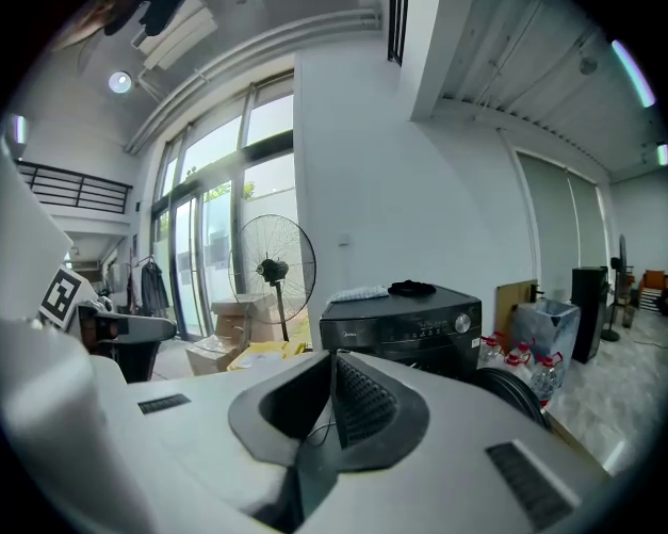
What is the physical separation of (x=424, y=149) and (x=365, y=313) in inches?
58.11

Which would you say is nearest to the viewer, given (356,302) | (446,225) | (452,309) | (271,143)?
(452,309)

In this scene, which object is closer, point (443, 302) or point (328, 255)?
point (443, 302)

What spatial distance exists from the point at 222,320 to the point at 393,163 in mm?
1994

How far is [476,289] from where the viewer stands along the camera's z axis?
1.079 m

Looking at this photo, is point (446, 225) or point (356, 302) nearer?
point (356, 302)

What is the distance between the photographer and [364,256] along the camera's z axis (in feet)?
4.032

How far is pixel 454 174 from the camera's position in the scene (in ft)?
3.543

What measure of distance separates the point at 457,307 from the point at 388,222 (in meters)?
0.889

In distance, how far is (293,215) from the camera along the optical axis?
1646 mm

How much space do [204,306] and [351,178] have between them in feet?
7.901

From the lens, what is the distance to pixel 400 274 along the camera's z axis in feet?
3.898

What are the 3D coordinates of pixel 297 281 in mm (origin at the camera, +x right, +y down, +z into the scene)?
(-277, 114, 1215)

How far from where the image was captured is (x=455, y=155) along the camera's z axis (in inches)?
41.94

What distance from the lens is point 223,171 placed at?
5.734 feet

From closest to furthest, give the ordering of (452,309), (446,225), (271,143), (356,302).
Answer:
(452,309)
(356,302)
(446,225)
(271,143)

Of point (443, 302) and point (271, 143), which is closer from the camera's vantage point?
point (443, 302)

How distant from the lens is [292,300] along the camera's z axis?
1220 millimetres

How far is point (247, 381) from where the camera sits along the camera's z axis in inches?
2.63

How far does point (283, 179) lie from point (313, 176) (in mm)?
591

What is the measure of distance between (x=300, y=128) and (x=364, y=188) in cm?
91.4

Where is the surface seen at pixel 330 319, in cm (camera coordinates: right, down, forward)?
(-1.1, 17.5, 52.3)

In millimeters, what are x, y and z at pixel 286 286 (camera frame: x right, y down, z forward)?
(-366, 146, 1200)
